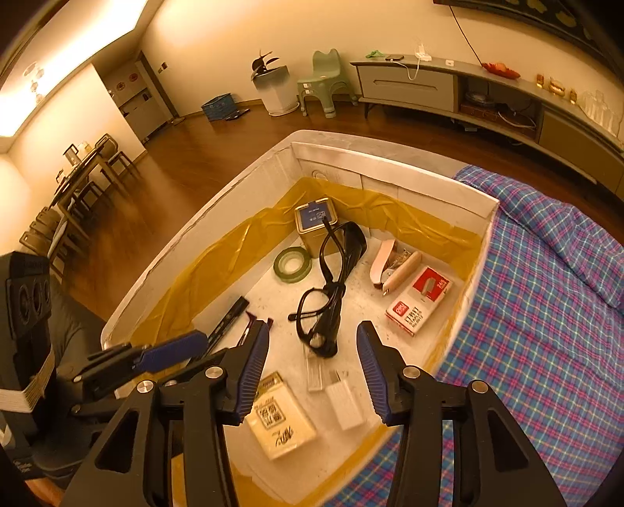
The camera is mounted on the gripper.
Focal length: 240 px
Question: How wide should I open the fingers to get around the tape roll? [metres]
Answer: 0.048 metres

